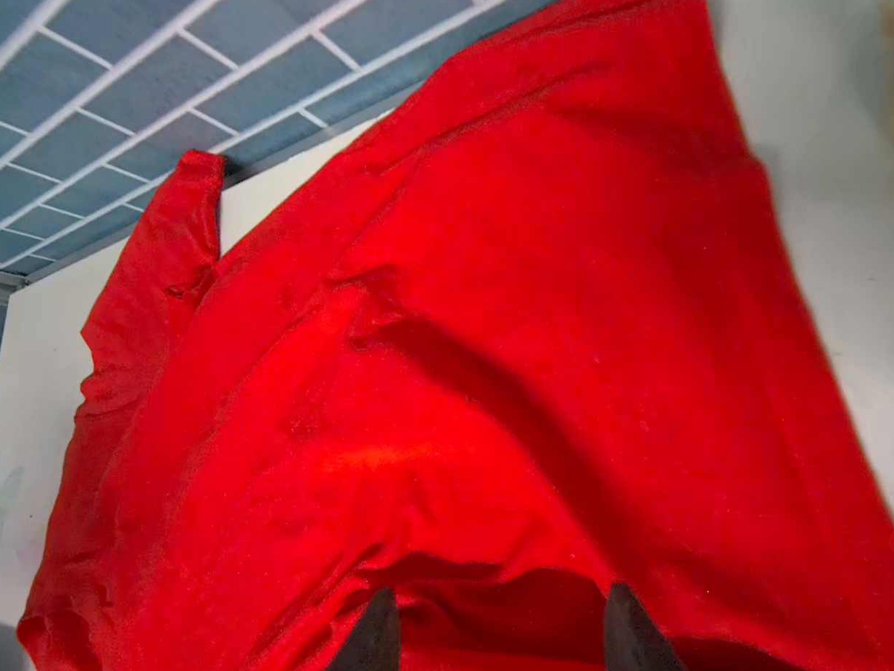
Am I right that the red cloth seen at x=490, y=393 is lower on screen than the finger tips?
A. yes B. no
B
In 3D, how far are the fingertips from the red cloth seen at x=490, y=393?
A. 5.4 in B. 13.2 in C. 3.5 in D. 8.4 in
A
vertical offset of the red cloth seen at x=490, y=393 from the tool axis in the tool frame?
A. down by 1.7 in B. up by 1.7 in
A
